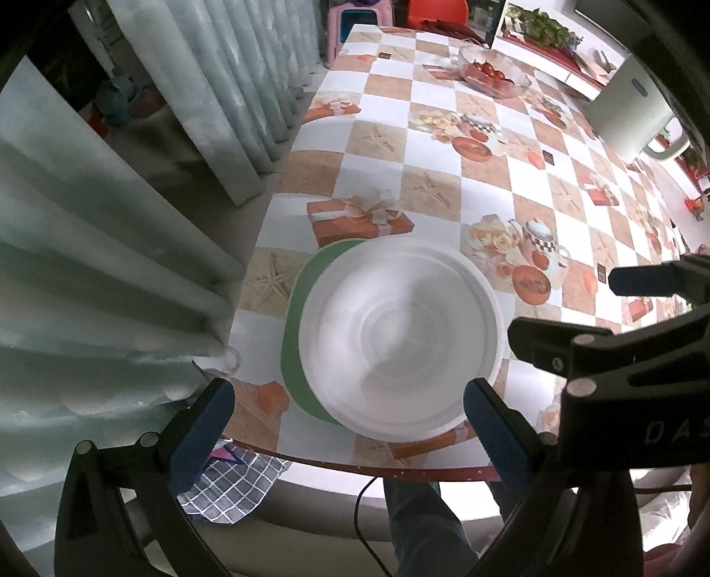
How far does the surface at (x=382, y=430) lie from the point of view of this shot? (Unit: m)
0.158

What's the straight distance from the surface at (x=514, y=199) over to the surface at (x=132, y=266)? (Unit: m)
0.568

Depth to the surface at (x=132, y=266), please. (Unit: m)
0.356

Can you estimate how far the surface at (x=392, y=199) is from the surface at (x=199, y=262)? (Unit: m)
0.513

